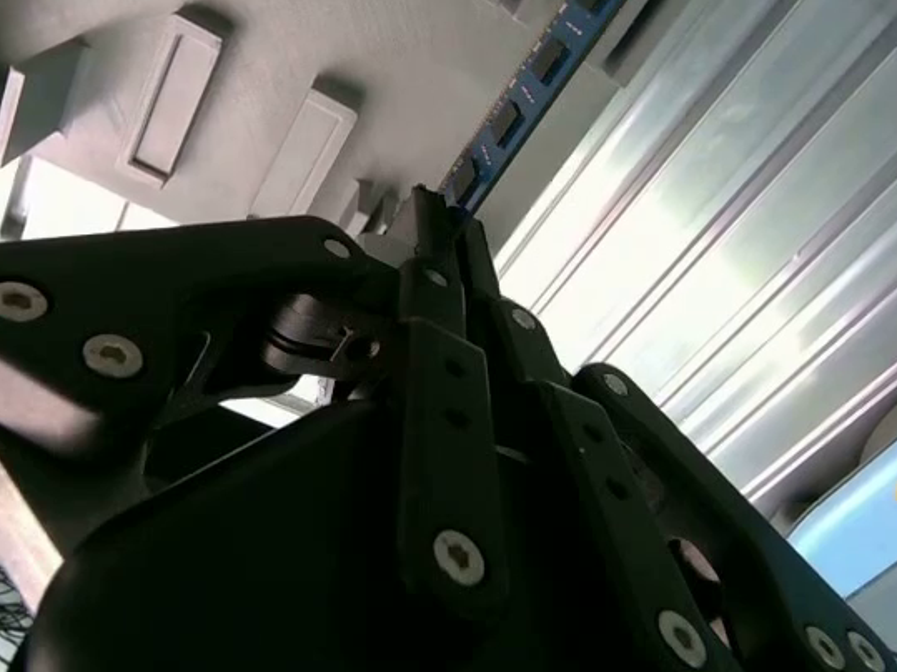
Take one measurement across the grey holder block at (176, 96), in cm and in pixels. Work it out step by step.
True size ~ 1.7 cm
Endpoints: (145, 85), (198, 105)
Size in pixels = sqrt((198 - 145)**2 + (105 - 85)**2) = 57 px
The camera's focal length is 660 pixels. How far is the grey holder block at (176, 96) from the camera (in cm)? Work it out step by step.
Distance = focal length * true size / size in pixels = 660 * 1.7 / 57 = 19.7 cm
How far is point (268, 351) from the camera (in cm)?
10.8
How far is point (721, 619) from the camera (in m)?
0.091
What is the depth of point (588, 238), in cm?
25.5
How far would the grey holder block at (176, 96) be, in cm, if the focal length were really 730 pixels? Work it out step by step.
Distance = focal length * true size / size in pixels = 730 * 1.7 / 57 = 21.8 cm
